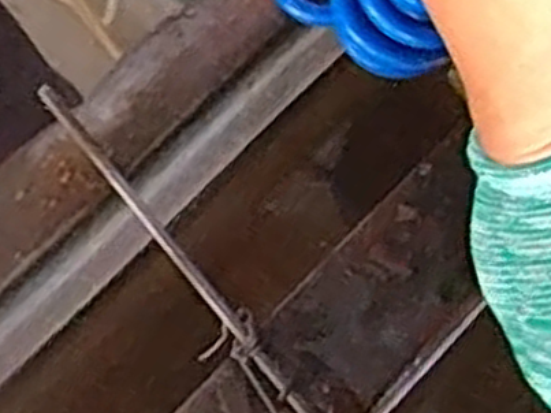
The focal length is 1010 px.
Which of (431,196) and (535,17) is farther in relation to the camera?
(431,196)

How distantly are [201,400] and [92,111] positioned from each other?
11.0 cm

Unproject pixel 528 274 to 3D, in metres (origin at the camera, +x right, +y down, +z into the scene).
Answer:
(0.068, 0.018, 0.267)

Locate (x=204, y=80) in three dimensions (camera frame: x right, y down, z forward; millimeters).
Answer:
(-25, -45, 360)

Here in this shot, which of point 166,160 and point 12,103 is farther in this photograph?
point 12,103

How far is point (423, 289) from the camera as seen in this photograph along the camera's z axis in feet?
1.100

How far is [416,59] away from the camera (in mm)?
326

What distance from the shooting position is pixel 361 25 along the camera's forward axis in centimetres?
33.1

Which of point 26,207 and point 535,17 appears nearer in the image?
point 535,17

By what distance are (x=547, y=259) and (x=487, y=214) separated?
0.078ft

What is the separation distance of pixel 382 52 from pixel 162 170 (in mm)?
93

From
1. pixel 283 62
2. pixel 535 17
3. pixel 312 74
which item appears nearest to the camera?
pixel 535 17

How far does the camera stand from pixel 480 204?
281 mm

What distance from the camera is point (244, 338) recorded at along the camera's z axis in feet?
1.072

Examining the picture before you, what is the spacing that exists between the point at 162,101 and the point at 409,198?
9.4 cm

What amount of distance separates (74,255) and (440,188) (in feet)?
0.434

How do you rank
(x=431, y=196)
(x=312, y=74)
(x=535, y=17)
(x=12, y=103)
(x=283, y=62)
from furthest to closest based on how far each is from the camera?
(x=12, y=103) > (x=312, y=74) > (x=283, y=62) > (x=431, y=196) > (x=535, y=17)

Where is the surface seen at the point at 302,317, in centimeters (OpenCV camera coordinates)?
(0.9, 3.7, 33.8)

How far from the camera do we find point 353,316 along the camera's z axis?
1.107ft

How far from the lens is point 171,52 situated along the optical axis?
36.9 cm

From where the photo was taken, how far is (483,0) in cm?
21.5

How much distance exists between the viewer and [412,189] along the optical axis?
0.336 meters

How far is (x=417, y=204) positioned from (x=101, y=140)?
0.363ft
